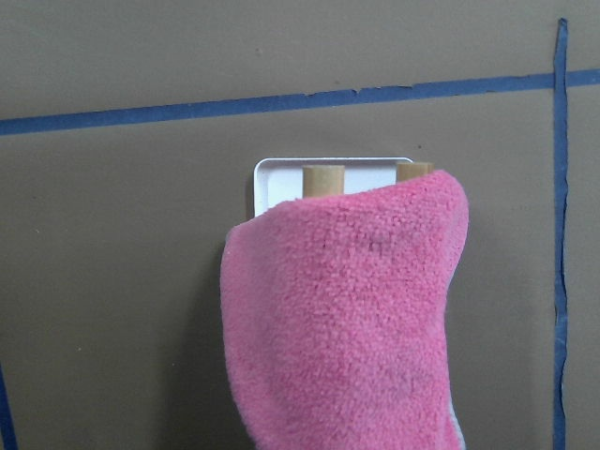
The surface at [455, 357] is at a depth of 311 mm.
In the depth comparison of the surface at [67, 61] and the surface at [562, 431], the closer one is the surface at [67, 61].
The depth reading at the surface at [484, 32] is 280 mm.
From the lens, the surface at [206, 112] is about 283 mm away.
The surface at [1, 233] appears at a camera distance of 291 mm.
